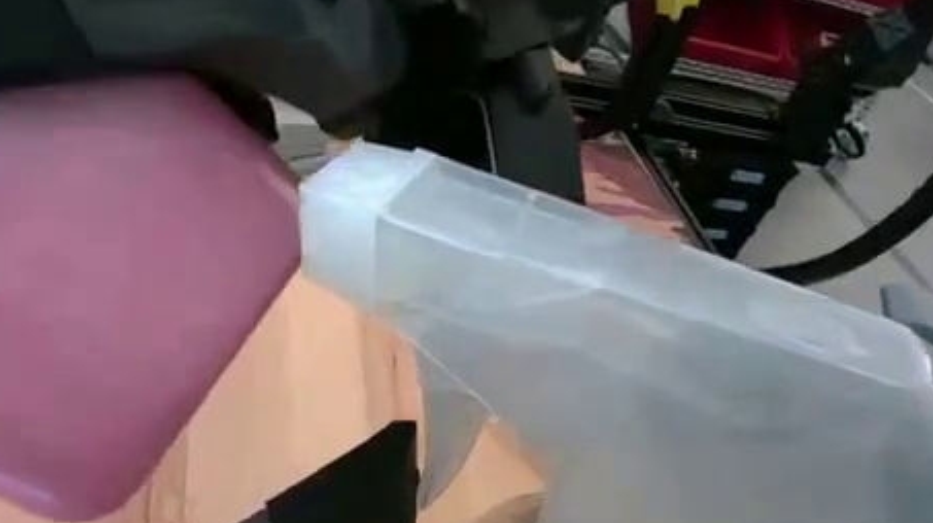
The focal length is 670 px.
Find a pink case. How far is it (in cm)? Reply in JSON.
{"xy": [77, 233], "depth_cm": 10.3}
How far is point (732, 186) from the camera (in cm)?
82.9
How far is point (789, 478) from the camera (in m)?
0.073
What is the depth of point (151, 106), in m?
0.109
